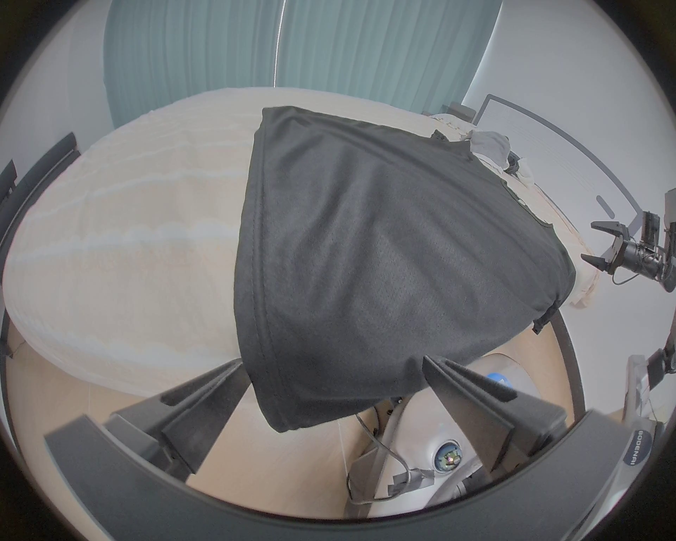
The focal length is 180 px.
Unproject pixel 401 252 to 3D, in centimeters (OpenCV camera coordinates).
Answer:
(4.0, -1.1, 11.2)

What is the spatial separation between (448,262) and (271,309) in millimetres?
117

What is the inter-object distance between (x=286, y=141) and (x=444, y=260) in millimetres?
196

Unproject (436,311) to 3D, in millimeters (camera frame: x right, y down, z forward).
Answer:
(60, 25, 103)

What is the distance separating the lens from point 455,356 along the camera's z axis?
100 millimetres

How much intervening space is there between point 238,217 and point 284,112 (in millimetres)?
248

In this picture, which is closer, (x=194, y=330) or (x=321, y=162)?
(x=194, y=330)

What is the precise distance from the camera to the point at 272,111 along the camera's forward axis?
0.762ft

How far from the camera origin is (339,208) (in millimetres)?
121

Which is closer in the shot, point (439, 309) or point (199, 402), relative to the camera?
point (199, 402)

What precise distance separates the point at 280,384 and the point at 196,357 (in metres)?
0.043

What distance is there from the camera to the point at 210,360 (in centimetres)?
6.9

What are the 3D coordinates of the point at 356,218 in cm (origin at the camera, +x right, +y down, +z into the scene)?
(1.2, -3.5, 11.9)

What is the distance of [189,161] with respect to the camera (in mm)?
136

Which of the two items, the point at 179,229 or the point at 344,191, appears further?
the point at 344,191

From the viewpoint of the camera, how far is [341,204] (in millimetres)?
124

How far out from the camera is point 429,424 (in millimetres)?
196

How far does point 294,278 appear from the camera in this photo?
0.295 feet

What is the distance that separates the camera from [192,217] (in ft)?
0.324

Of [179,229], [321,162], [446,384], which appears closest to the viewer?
[446,384]

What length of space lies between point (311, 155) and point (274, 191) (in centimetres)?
7.0

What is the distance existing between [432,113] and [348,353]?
221.0 centimetres

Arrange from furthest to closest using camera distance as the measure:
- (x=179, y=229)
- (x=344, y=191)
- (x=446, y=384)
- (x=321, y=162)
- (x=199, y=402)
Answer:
(x=321, y=162), (x=344, y=191), (x=179, y=229), (x=446, y=384), (x=199, y=402)
